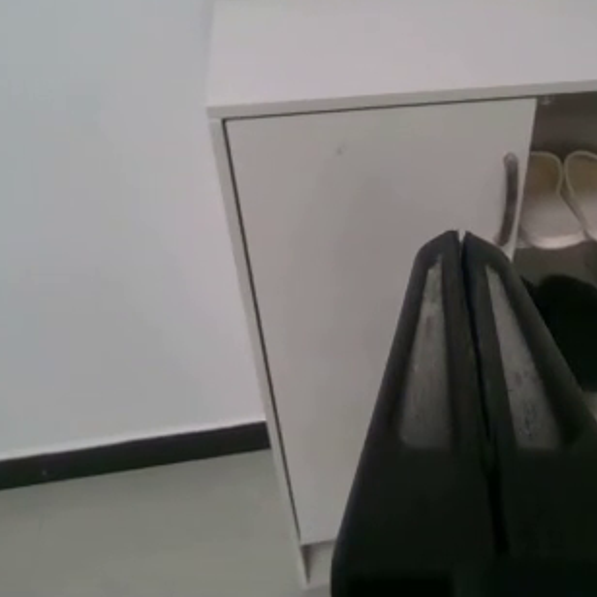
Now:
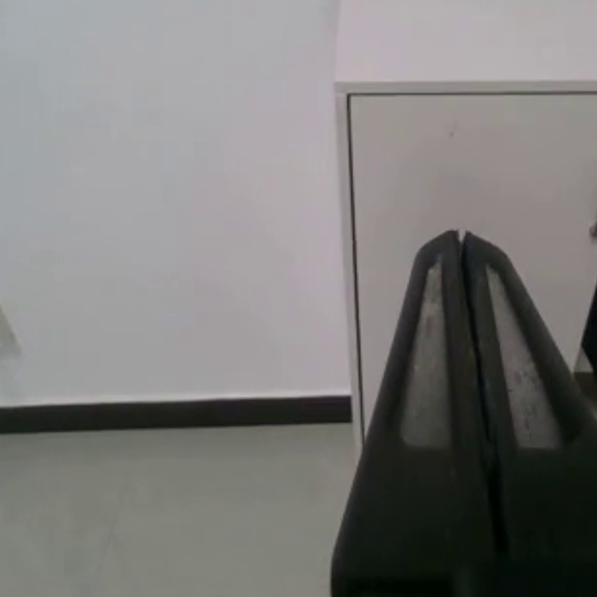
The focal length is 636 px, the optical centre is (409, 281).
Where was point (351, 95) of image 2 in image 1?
[227, 120]
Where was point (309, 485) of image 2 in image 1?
[238, 520]
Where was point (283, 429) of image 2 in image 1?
[206, 464]
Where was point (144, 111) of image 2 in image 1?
[10, 143]
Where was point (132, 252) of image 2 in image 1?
[16, 296]
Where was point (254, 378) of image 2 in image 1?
[169, 415]
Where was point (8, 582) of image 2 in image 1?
out of view
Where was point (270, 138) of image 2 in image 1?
[156, 163]
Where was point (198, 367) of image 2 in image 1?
[106, 410]
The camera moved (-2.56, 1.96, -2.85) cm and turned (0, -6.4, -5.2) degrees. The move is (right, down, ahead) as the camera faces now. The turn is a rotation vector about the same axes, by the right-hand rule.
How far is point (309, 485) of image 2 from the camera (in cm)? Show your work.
In image 1: (238, 520)
Lens distortion: small
With the camera's turn undone = (238, 520) rotated by (0, 6.4, 5.2) degrees = (292, 501)
Parallax in x = 292 - 309 = -17 px
Pixels from centre = 292 - 409 = -117 px
Depth = (focal length * move right - pixels from centre * move ahead) / parallax = (636 * (-2.56) - (-117) * (-2.85)) / (-17) = (-1628.16 - 333.45) / (-17) = -1961.61 / (-17) = 115.4 cm
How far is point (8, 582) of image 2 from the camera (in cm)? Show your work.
In image 1: out of view, so can't triangulate
Estimated depth ≈ 101.9 cm
